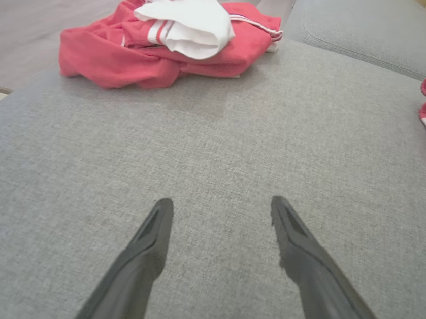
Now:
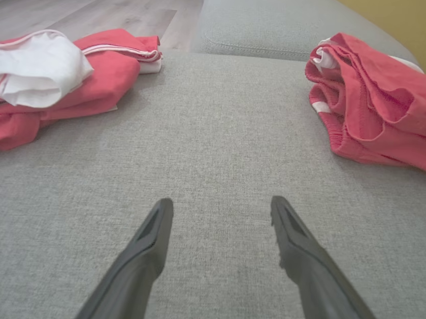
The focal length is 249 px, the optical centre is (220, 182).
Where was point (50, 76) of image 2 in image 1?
[214, 32]
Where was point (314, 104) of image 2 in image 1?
[424, 119]
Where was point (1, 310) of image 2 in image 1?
[145, 216]
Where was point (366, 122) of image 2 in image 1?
out of view
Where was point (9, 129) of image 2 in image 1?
[158, 70]
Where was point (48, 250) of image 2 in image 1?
[185, 180]
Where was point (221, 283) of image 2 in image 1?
[329, 250]
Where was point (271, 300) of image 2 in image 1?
[371, 278]
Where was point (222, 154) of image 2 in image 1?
[335, 141]
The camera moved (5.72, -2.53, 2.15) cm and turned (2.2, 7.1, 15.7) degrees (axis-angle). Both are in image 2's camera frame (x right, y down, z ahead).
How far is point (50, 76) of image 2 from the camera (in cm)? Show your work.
Same point in image 1: (214, 32)
Lens distortion: too large to triangulate
Depth: about 16.5 cm
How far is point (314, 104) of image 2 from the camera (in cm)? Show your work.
Same point in image 1: (424, 119)
Lens distortion: too large to triangulate
Depth: about 25.2 cm
